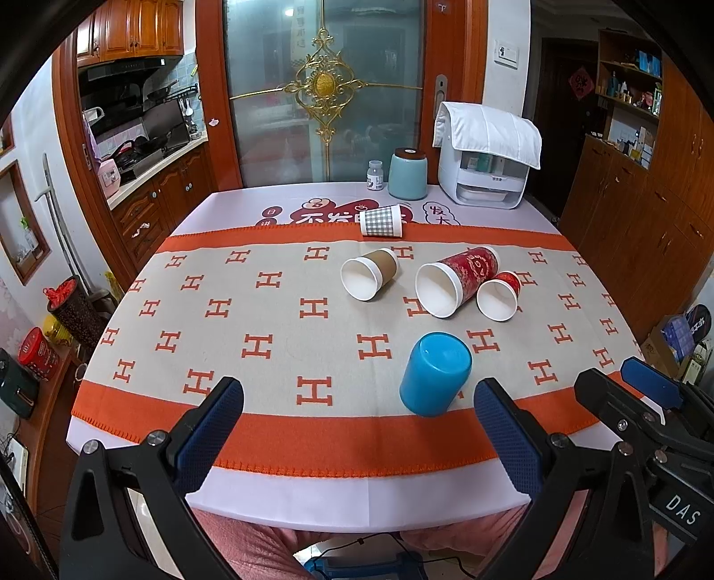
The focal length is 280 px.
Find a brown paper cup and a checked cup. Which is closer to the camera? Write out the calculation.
Brown paper cup: pixel (370, 278), depth ~ 44.3 cm
Checked cup: pixel (382, 220), depth ~ 55.1 cm
Comparison: 44.3 < 55.1
Closer to the camera: brown paper cup
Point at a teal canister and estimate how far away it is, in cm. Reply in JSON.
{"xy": [408, 174], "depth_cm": 68.2}
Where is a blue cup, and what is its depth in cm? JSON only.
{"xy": [435, 375], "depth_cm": 26.0}
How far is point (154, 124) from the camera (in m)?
1.49
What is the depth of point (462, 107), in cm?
54.7
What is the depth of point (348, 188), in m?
0.80
